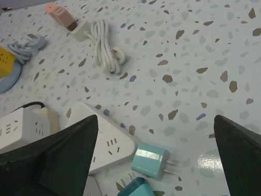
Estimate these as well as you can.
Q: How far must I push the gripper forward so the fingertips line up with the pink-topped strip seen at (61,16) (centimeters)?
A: Moving straight along its axis, the tool tip reaches the level of the pink-topped strip seen at (61,16) after 34.0 centimeters.
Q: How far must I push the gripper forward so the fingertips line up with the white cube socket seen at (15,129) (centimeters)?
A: Moving straight along its axis, the tool tip reaches the level of the white cube socket seen at (15,129) after 7.5 centimeters.
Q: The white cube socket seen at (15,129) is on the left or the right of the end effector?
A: The lateral correction needed for the white cube socket seen at (15,129) is to the left.
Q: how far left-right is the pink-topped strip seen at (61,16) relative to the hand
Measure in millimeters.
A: Laterally, the pink-topped strip seen at (61,16) lies away from the gripper tips by 214 millimeters to the left.
